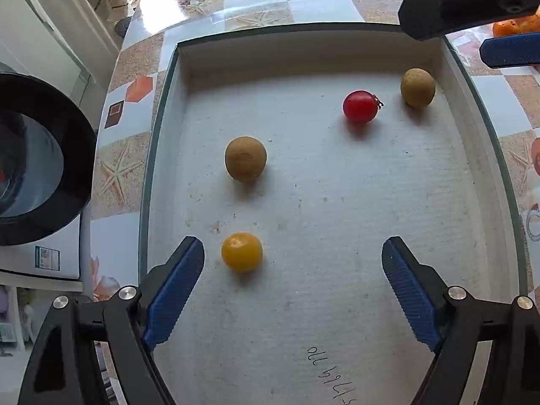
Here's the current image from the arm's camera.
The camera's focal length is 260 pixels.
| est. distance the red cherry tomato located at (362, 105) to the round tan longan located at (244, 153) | 7.6 cm |
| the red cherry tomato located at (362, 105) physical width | 2.1 cm |
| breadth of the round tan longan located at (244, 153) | 2.3 cm |
